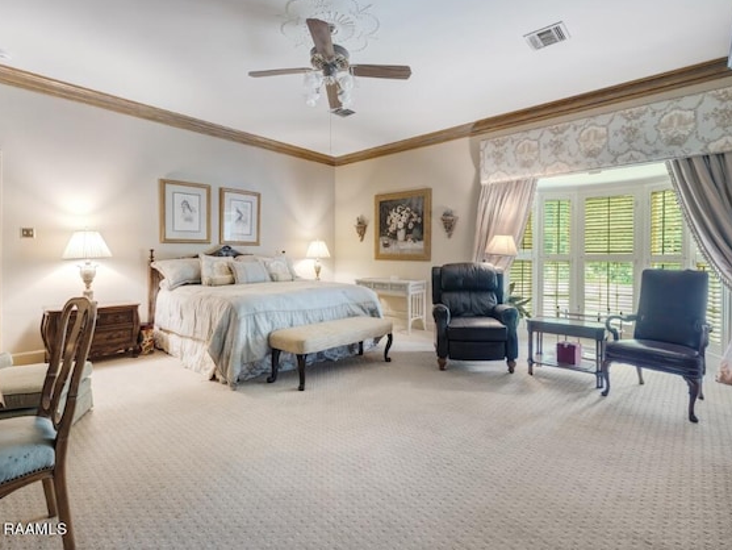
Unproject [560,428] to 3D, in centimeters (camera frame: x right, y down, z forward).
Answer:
(134, 106, 270)

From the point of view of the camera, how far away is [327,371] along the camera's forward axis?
4.01 metres

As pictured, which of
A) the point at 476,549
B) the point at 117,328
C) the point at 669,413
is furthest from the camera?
the point at 117,328

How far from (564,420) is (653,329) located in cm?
132

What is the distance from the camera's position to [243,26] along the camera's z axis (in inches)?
125

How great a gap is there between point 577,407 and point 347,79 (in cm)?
317

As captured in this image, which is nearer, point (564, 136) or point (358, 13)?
point (358, 13)

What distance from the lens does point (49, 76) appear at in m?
4.06

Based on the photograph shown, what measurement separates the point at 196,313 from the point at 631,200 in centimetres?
527

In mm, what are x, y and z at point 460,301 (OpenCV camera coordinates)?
(1077, 307, 4441)

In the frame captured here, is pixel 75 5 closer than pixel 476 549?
No

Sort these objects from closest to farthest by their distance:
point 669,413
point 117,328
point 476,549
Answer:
1. point 476,549
2. point 669,413
3. point 117,328

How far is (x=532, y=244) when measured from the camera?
18.1 ft

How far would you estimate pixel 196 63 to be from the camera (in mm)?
3761

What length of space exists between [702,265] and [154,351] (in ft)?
20.9

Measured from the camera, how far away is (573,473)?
2.14 metres

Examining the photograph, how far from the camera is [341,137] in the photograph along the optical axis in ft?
19.9

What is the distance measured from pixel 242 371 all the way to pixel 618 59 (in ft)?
14.9

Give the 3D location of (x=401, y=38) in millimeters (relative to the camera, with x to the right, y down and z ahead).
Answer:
(302, -2006, 3317)

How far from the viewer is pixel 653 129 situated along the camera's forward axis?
13.0 feet

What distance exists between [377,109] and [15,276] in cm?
438

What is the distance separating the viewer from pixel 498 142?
512cm

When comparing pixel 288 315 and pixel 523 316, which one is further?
pixel 523 316
